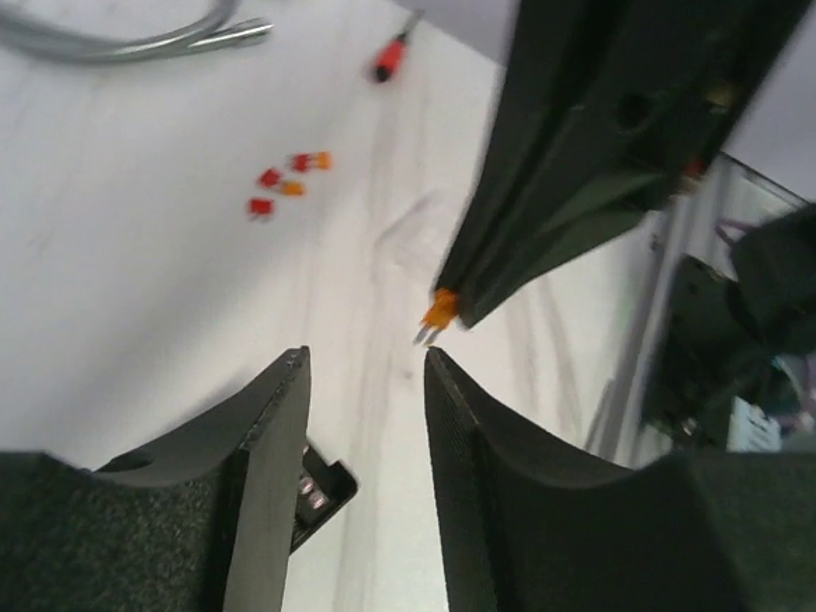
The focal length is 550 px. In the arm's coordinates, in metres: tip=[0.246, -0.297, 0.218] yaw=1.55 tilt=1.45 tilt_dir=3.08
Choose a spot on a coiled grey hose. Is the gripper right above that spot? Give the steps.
Coiled grey hose: at (128, 48)
Going straight down, the gripper lands at: (255, 506)
Gap right in the image: about -0.145 m
Gap up in the image: about 0.351 m
Image right, in the arm's axes = (cos(yaw), sin(yaw)) = (cos(1.55), sin(1.55)) = (0.021, 1.000)
Image up, in the arm's axes = (-sin(yaw), cos(yaw)) = (-1.000, 0.021)
Move = gap right * image right + gap up * image up = -0.145 * (0.021, 1.000) + 0.351 * (-1.000, 0.021) = (-0.354, -0.138) m
Goal = tip + move = (0.246, -0.297) + (-0.354, -0.138) = (-0.108, -0.435) m
Length of the move = sqrt((-0.354)^2 + (-0.138)^2) = 0.380 m
Lined up (within 0.02 m)? 0.380 >= 0.02, so no
